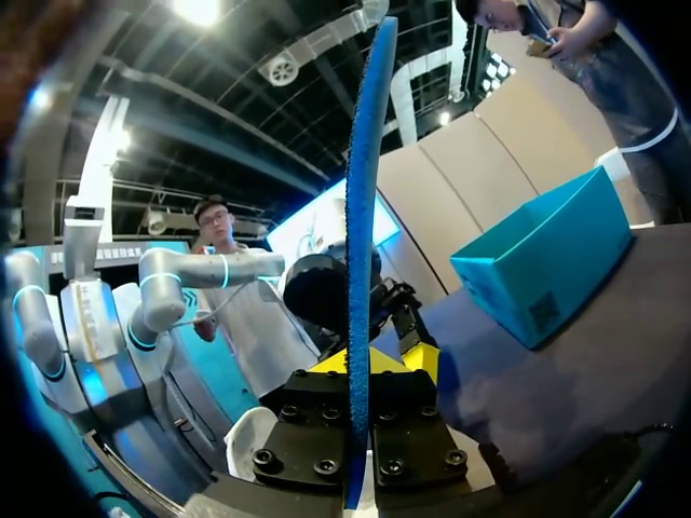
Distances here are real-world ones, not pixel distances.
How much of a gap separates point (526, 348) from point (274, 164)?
235.71 inches

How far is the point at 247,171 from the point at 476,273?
5627mm

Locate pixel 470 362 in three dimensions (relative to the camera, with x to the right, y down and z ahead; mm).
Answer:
(180, 159, 320)

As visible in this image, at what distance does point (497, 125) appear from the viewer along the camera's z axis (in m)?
1.732

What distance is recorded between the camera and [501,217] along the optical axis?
6.212 feet

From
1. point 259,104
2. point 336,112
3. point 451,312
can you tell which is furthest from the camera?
point 336,112

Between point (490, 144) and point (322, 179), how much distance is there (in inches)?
201.44

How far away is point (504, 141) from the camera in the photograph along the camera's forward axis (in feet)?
5.794

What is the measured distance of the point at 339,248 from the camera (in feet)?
0.936

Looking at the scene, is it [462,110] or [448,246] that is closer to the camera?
[448,246]

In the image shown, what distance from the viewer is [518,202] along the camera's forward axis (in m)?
1.828

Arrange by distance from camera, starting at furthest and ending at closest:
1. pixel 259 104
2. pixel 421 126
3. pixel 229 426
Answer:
pixel 421 126, pixel 259 104, pixel 229 426

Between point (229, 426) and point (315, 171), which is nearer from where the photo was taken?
point (229, 426)

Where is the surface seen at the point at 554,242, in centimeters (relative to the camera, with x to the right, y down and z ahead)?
(24.9, -3.0, 21.3)

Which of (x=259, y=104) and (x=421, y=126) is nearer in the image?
(x=259, y=104)

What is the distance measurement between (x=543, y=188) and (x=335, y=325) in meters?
2.568

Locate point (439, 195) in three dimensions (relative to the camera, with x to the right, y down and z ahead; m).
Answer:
(0.736, -0.648, 1.959)

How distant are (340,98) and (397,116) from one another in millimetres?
1540

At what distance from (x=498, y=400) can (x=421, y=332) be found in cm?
15.9

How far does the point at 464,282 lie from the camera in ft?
1.727

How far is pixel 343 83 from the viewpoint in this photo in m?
3.654

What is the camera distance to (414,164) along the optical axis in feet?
6.467

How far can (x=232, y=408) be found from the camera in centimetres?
178.7
